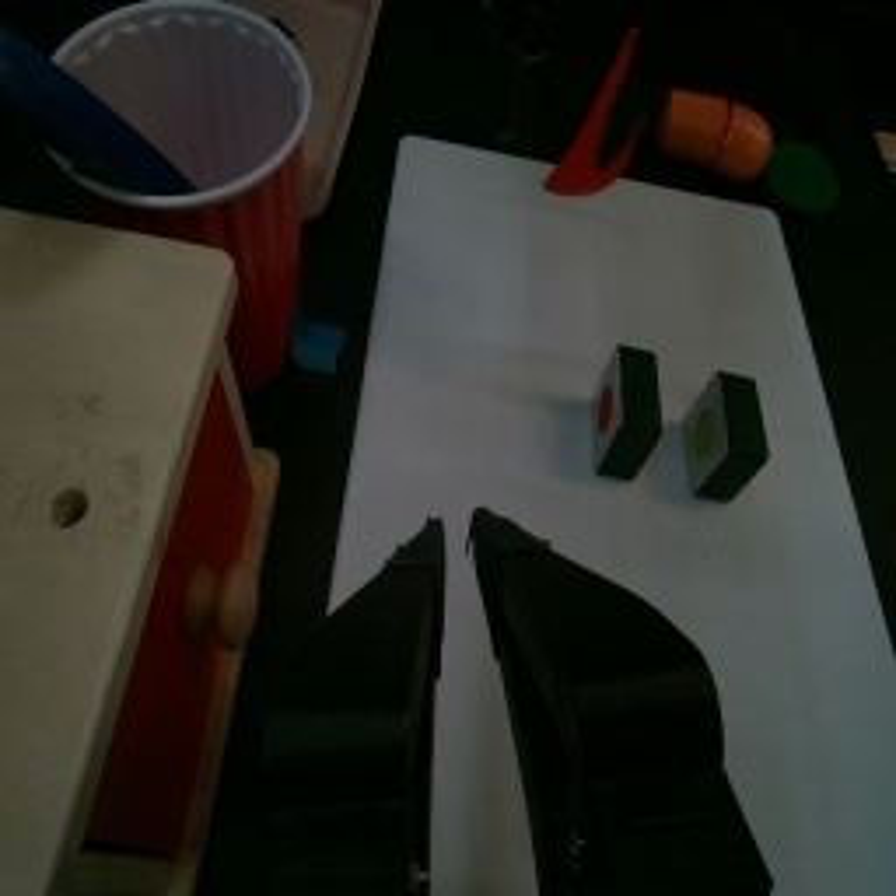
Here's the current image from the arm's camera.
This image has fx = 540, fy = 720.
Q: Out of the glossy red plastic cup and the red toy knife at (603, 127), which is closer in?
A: the glossy red plastic cup
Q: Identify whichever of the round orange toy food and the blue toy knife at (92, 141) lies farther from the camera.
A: the round orange toy food
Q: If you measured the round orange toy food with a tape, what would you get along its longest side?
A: 2.9 inches
